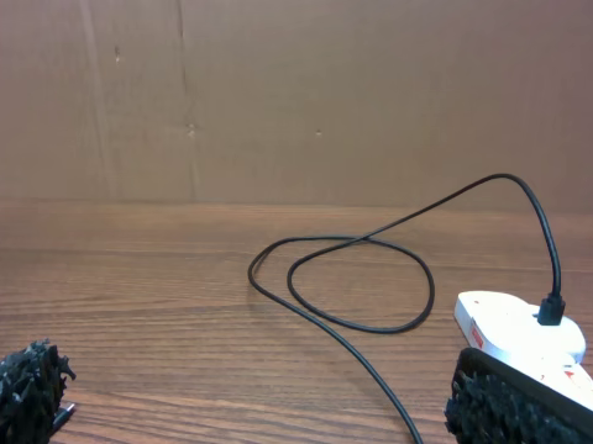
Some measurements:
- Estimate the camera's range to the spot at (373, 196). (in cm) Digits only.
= 62.7
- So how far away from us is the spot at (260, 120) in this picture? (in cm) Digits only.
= 58.2
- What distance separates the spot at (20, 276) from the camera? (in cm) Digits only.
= 43.6
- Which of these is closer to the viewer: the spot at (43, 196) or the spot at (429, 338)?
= spot at (429, 338)
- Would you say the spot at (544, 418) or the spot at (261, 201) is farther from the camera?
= spot at (261, 201)
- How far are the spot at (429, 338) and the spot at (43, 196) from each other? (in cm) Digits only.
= 62.6
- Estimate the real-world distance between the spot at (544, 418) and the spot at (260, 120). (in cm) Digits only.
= 55.0
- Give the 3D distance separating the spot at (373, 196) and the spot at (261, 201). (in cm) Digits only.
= 17.4
